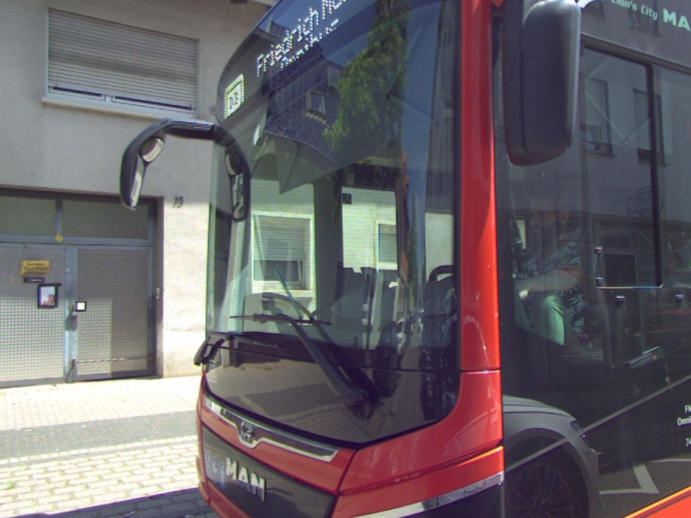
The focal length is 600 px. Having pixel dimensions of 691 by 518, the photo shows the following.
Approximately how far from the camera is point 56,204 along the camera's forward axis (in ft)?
29.3

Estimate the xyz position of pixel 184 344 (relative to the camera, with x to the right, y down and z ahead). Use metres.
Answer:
(-2.56, 1.32, 9.57)

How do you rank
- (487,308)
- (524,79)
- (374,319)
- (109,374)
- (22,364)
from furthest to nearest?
1. (109,374)
2. (22,364)
3. (374,319)
4. (487,308)
5. (524,79)

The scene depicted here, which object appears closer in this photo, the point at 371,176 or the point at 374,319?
the point at 374,319

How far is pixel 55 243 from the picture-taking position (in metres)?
8.96

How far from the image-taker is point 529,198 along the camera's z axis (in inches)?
77.4

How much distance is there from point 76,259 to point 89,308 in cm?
74

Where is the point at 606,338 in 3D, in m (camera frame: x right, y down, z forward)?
(1.09, 0.32, 2.49)

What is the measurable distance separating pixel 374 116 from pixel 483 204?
110cm

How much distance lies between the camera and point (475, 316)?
2.20 metres

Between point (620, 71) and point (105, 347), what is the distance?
8.84 m

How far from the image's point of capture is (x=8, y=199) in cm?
862

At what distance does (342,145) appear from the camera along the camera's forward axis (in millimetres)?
3231

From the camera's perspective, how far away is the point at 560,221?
2.07 m

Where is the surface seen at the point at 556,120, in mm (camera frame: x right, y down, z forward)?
(726, -457, 2065)

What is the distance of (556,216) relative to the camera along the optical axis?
2050 millimetres

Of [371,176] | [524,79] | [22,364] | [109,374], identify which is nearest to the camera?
[524,79]

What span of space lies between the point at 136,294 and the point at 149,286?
0.75 feet

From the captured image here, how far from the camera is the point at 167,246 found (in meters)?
9.50

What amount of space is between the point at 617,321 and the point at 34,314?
8.36m

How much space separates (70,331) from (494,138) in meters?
8.38

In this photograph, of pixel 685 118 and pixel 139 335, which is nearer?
pixel 685 118

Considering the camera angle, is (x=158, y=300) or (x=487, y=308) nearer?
(x=487, y=308)
